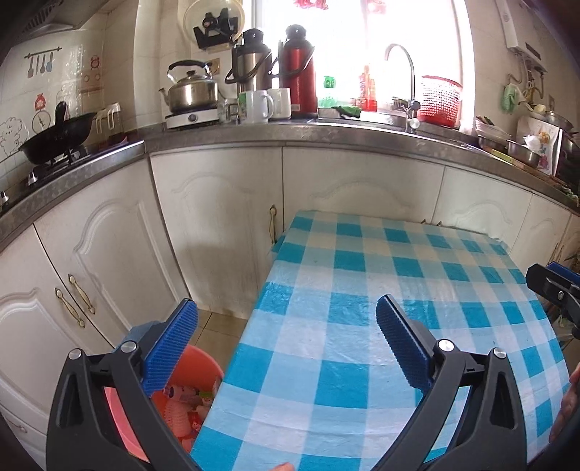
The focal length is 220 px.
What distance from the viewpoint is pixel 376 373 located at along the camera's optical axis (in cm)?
19.9

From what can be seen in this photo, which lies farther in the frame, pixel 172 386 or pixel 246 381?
pixel 172 386

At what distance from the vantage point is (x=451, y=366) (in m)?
0.051

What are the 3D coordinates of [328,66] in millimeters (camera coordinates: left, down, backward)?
(-193, -787, -790)

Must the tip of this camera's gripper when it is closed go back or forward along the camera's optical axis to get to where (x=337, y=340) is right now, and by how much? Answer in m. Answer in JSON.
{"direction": "forward", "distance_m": 0.113}

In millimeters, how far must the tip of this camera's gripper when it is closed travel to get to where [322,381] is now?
142

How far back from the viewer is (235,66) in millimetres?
646

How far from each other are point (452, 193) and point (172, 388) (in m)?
0.793

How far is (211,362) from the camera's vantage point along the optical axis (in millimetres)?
288

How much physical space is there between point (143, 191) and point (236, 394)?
0.620 m

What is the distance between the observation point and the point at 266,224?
607 mm

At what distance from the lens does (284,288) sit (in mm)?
323

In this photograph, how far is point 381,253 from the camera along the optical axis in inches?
15.61

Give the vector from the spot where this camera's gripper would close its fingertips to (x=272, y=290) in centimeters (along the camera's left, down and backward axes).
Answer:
(2.1, 4.5, -18.9)

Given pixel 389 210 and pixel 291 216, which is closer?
pixel 389 210

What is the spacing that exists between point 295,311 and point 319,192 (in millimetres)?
326

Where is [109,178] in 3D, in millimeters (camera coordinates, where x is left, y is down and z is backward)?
(461, -150, -426)

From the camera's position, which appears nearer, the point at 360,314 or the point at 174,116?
the point at 360,314

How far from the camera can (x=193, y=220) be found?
651 millimetres

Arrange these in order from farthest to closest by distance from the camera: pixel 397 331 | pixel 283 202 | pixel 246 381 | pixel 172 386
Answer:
pixel 283 202
pixel 172 386
pixel 246 381
pixel 397 331

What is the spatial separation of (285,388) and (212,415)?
82mm

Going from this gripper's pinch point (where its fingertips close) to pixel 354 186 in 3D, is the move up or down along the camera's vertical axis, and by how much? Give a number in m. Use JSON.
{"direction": "up", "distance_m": 0.154}

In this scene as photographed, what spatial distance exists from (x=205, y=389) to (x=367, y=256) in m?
0.447

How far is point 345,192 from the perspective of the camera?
51.5 centimetres

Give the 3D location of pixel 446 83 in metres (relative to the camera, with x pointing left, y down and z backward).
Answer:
(-0.677, -0.647, -0.582)

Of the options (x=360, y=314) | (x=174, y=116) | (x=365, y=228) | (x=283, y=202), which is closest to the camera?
(x=360, y=314)

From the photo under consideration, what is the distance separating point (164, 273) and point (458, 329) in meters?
0.839
